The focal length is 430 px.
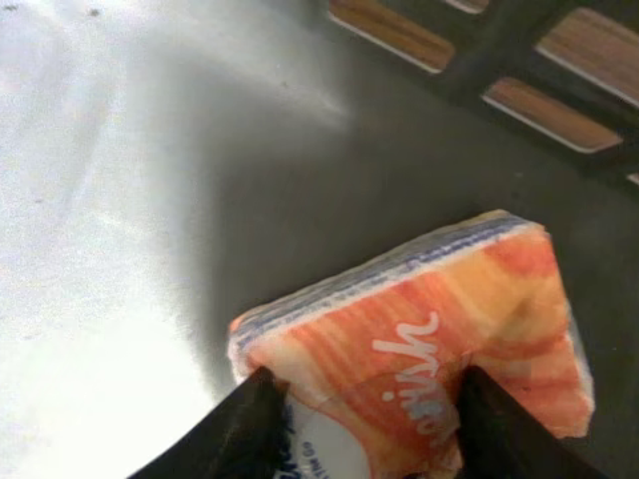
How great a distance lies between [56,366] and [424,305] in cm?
9.4

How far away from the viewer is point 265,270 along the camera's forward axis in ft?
0.358

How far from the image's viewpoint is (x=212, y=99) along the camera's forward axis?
0.107 metres

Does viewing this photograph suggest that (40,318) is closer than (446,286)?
No

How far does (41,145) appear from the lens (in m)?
0.111

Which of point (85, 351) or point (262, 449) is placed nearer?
point (262, 449)

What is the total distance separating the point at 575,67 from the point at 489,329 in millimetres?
49

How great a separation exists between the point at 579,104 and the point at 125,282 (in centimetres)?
10.7

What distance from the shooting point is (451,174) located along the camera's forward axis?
4.06 inches

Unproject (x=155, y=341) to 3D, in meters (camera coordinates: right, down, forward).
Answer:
(-0.041, 0.026, 0.113)

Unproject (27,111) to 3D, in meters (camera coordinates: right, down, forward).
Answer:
(-0.070, -0.031, 0.111)

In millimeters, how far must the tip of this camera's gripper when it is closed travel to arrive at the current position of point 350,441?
13

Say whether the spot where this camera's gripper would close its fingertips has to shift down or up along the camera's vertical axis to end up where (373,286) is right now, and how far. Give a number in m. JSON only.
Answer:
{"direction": "up", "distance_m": 0.025}

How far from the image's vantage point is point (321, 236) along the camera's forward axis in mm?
107

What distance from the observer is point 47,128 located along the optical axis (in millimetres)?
111

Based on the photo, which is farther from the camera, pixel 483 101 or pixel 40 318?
pixel 40 318

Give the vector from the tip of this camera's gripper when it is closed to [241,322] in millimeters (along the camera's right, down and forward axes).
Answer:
(-27, -14, 8)

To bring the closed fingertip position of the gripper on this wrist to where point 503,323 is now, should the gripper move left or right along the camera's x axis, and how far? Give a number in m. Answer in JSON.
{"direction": "right", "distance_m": 0.028}

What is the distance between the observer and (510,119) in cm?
9.0

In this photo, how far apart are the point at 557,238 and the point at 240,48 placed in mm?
91

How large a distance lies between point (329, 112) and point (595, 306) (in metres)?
0.083

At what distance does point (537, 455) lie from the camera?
5.9cm

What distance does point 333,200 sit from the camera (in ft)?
0.350

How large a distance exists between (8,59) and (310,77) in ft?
0.236

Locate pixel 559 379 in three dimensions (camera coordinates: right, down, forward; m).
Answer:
(0.049, 0.029, 0.084)
